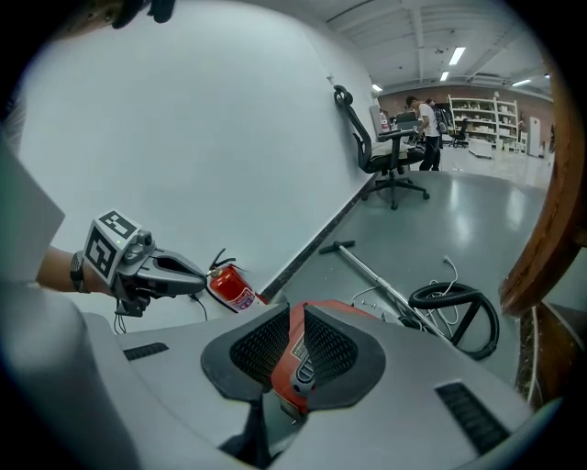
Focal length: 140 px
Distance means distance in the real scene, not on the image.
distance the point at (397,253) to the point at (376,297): 34 centimeters
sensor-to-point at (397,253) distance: 74 centimeters
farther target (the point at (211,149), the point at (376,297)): the point at (376,297)
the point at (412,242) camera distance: 75 centimeters
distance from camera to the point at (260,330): 7 centimeters
